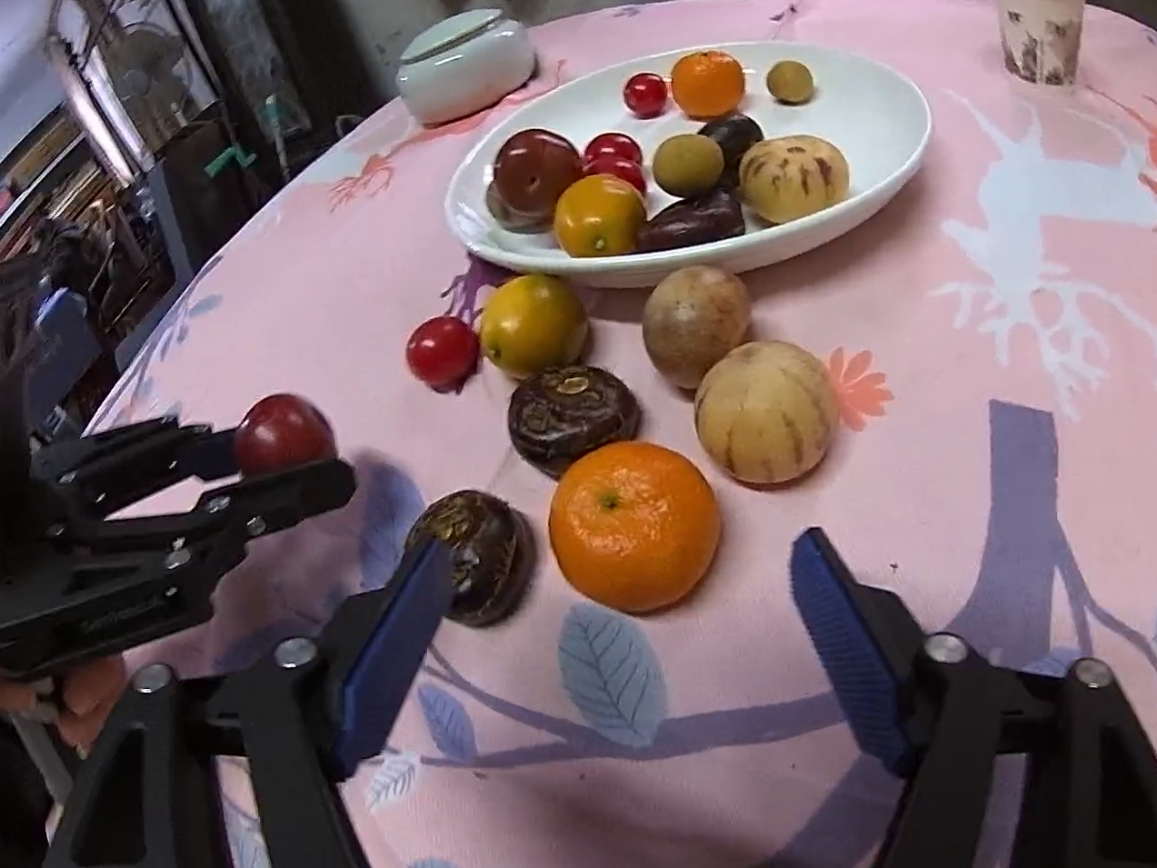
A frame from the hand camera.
Question: If someone pokes the right side of the small yellow round fruit at pixel (790, 80) from the camera's perspective, does it slide closer or farther with respect to the speckled yellow fruit at pixel (532, 326)?
(1) farther (2) closer
Answer: 2

Question: Suppose a cable pulls the small yellow round fruit at pixel (790, 80) and the speckled yellow fruit at pixel (532, 326) toward the lens at the same speed. Does the small yellow round fruit at pixel (790, 80) arrive first?
(1) no (2) yes
Answer: 1

Question: To crop the small yellow round fruit at pixel (790, 80) out of this picture while leaving the speckled yellow fruit at pixel (532, 326) in, which edge, right or left, should the crop come from?
(1) left (2) right
Answer: 2

